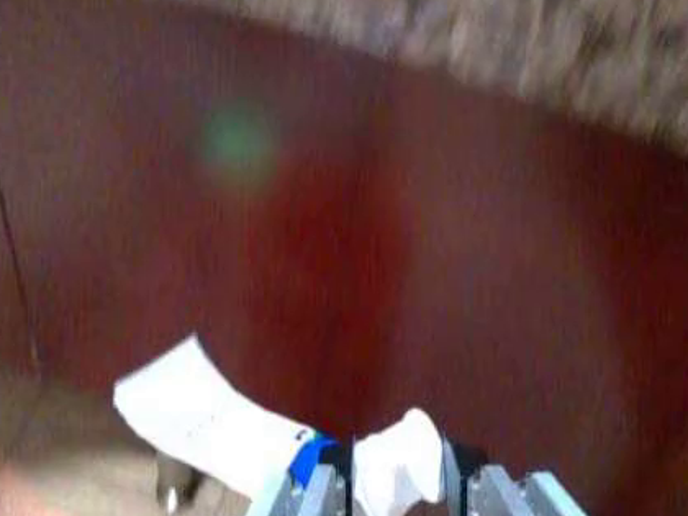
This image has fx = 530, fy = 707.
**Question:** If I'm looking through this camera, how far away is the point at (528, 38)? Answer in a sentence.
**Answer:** Measured from the camera, the point at (528, 38) is 13.0 inches away.

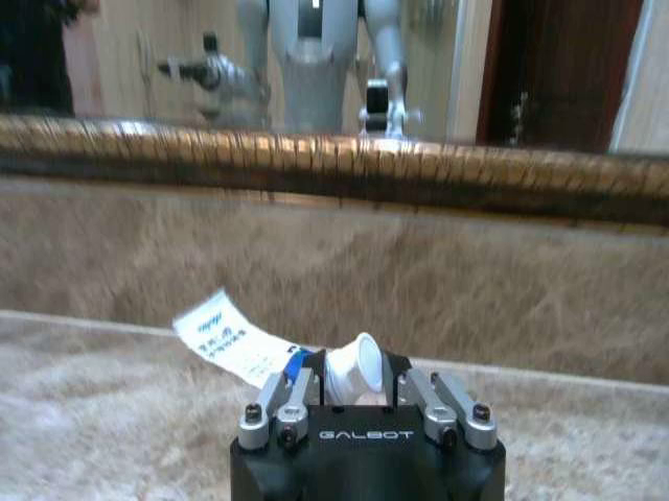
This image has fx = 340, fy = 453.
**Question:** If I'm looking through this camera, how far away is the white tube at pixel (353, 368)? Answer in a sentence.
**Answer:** Measured from the camera, the white tube at pixel (353, 368) is 7.7 inches away.

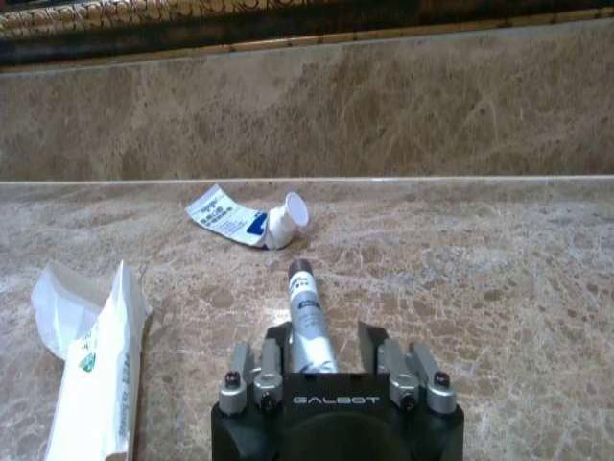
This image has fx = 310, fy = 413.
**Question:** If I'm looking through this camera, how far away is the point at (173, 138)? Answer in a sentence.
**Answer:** Measured from the camera, the point at (173, 138) is 16.7 inches away.

